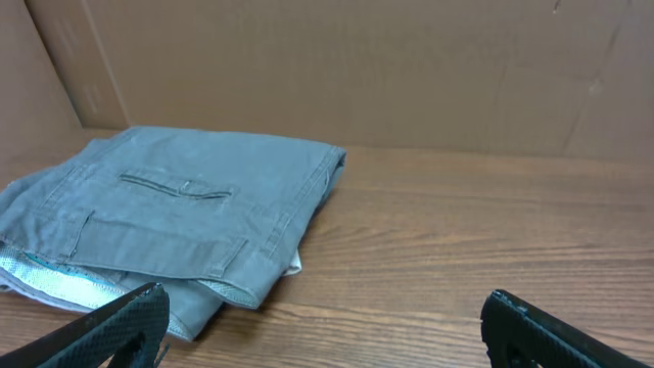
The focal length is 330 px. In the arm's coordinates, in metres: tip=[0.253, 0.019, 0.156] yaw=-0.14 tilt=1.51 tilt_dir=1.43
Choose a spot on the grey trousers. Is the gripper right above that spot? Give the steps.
Grey trousers: at (184, 214)
Spot straight below the gripper: below the image
Error right in the image ≈ -0.130 m
Error up in the image ≈ 0.191 m
Image right, in the arm's axes = (cos(yaw), sin(yaw)) = (cos(-0.14), sin(-0.14)) = (0.990, -0.140)
Image up, in the arm's axes = (-sin(yaw), cos(yaw)) = (0.140, 0.990)
Move = error right * image right + error up * image up = -0.130 * (0.990, -0.140) + 0.191 * (0.140, 0.990) = (-0.102, 0.207) m
Goal = tip + move = (0.253, 0.019) + (-0.102, 0.207) = (0.151, 0.226) m
Length of the move = sqrt((-0.102)^2 + 0.207^2) = 0.231 m
Lined up (within 0.02 m)? 0.231 >= 0.02, so no
